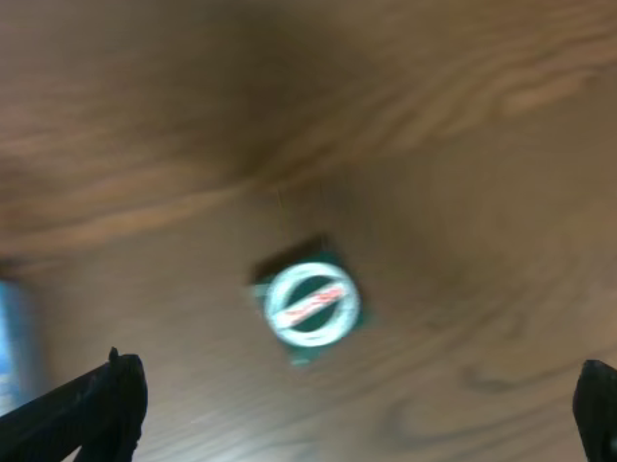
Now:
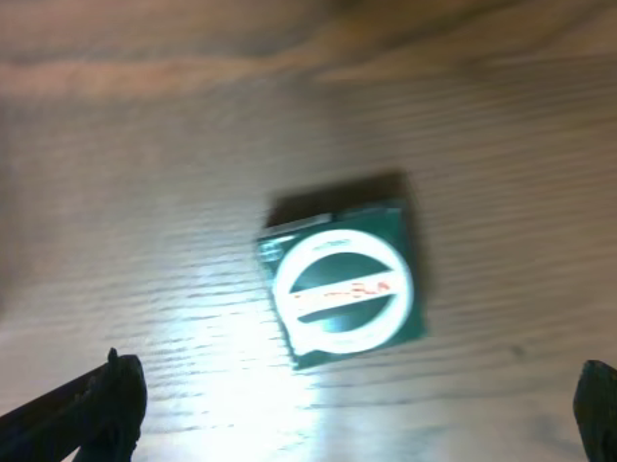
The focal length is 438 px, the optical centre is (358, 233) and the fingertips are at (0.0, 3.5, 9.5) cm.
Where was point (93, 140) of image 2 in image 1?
[128, 259]
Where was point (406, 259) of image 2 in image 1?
[345, 273]
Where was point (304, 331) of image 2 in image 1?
[294, 335]
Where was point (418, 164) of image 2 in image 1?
[333, 226]
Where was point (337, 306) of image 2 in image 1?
[312, 312]
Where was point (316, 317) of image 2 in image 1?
[300, 323]
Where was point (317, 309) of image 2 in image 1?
[300, 318]
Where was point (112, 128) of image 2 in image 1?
[138, 250]
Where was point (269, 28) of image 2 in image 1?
[221, 174]
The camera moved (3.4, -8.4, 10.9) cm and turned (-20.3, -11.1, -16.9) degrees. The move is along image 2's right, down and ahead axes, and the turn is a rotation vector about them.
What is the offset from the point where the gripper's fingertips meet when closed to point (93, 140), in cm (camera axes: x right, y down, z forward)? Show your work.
Match in image 1: (128, 259)
Lens distortion: small
With the camera's turn undone = (128, 259) rotated by (20.3, 11.1, 16.9) degrees = (241, 49)
Shift in x = 241 - 93 = 148 px
Pixels from centre = 241 - 358 = -117 px
Depth = (focal length · move right - pixels from centre · move ahead) / shift = (438 · 3.4 - (-117) · 10.9) / 148 = (1489.2 - (-1275.3)) / 148 = 2764.5 / 148 = 18.7 cm
Right of the camera ≈ -11.5 cm
Down from the camera ≈ -4.0 cm
From the fingertips = (right, down, depth) - fingertips = (-11.5, -4.0, 18.7) - (0.0, 3.5, 9.5) = (-11.5, -7.5, 9.2) cm
Between the fingers? no
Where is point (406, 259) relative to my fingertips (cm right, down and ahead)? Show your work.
Match in image 1: (345, 273)
Lens distortion: small
With the camera's turn undone = (345, 273) rotated by (20.3, 11.1, 16.9) degrees = (443, 124)
Shift in y = 124 - 259 = -135 px
Pixels from centre = 124 - 233 = -109 px
Depth = (focal length · move down - pixels from centre · move ahead) / shift = (438 · (-8.4) - (-109) · 10.9) / (-135) = (-3679.2 - (-1188.1)) / (-135) = -2491.1 / (-135) = 18.5 cm
Right of the camera = (x - centre x) · depth / focal length = (406 - 358) · 18.5 / 438 = 2.0 cm
Down from the camera = (y - centre y) · depth / focal length = (259 - 233) · 18.5 / 438 = 1.1 cm
From the fingertips = (right, down, depth) - fingertips = (2.0, 1.1, 18.5) - (0.0, 3.5, 9.5) = (2.0, -2.4, 9.0) cm
Between the fingers? no
